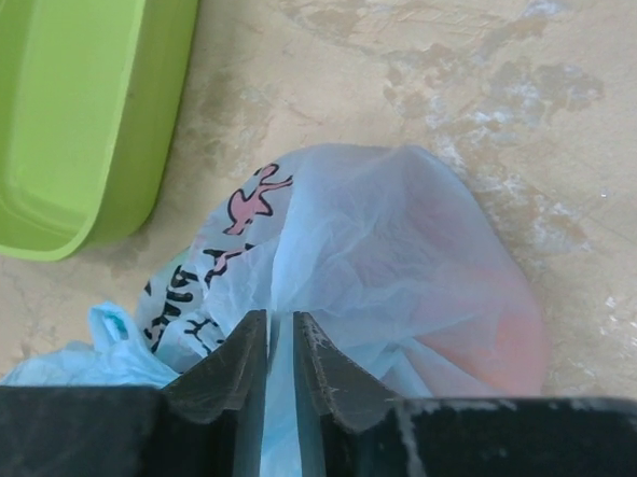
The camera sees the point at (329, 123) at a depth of 0.339 meters.
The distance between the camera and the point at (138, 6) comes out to 0.316 meters.
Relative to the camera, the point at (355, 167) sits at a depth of 0.222 meters.
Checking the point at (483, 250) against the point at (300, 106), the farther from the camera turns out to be the point at (300, 106).
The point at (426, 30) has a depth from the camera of 0.314 meters.
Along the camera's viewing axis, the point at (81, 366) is 0.213 meters out.
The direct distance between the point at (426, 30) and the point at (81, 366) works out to 0.288 meters.
